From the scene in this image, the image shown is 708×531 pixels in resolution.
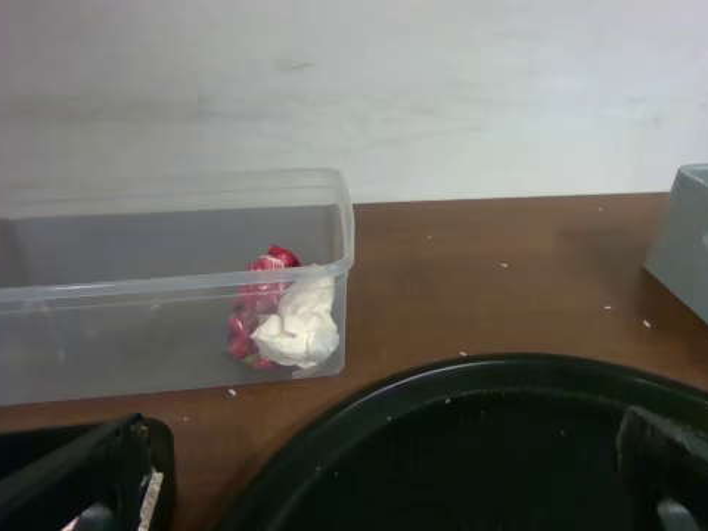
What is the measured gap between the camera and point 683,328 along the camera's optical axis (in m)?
0.370

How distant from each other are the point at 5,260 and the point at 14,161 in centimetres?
19.1

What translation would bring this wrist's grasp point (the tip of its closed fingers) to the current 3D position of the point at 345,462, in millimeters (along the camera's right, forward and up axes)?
(-10, 186, -82)

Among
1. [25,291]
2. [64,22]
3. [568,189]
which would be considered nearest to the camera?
[25,291]

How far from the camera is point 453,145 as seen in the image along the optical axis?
1.904ft

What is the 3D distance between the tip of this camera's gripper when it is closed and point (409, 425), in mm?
218

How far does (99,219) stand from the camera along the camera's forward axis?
0.448 meters

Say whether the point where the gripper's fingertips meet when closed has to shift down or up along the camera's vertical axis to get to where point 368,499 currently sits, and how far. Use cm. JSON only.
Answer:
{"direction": "down", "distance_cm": 9.4}

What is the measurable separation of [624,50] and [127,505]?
0.639 meters

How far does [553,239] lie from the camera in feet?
1.668

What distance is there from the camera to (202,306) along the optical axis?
29.5 centimetres

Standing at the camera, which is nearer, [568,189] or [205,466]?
[205,466]

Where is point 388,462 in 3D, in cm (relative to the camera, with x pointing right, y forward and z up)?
(2.1, 27.8, -11.5)

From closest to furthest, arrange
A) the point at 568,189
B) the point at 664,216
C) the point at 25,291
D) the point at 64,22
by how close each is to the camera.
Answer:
the point at 25,291 < the point at 664,216 < the point at 64,22 < the point at 568,189

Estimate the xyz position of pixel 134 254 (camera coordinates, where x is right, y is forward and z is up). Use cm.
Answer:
(-20.4, 46.3, 1.0)

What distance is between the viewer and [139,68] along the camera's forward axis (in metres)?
0.525

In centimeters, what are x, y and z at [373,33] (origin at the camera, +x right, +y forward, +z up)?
(2.2, 51.7, 25.2)

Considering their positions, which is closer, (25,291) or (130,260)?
(25,291)

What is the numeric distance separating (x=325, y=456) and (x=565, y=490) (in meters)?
0.137

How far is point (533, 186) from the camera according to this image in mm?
610

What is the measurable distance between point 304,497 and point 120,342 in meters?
0.149

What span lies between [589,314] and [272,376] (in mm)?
264

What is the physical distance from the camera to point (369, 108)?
55.6 centimetres

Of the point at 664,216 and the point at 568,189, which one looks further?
the point at 568,189

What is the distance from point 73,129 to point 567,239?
1.839 ft

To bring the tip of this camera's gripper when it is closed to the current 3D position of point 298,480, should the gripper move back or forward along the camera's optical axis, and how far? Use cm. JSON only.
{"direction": "forward", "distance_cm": 17.6}

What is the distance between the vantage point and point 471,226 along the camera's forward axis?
0.545 metres
